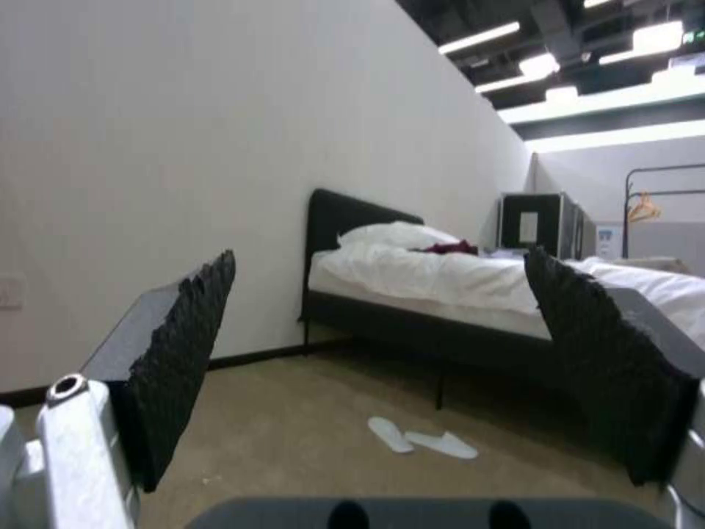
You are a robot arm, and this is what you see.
the point at (661, 65) range from camera: 6.3 m
camera range to the point at (370, 148): 2.9 m
relative depth the point at (564, 94) wrt the point at (90, 121): 5.8 m
depth to the point at (118, 66): 1.6 m
